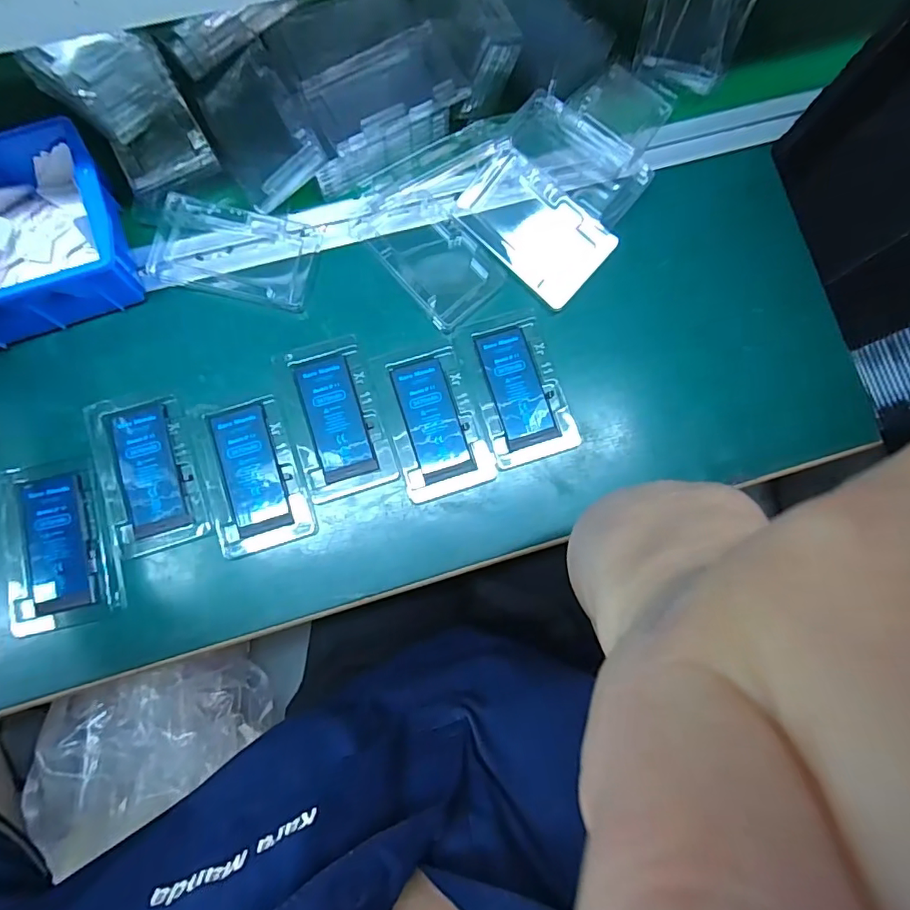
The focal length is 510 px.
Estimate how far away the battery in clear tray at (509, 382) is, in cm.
43.5
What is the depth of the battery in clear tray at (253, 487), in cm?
40.8
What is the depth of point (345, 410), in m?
0.415
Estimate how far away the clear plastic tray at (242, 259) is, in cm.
43.0
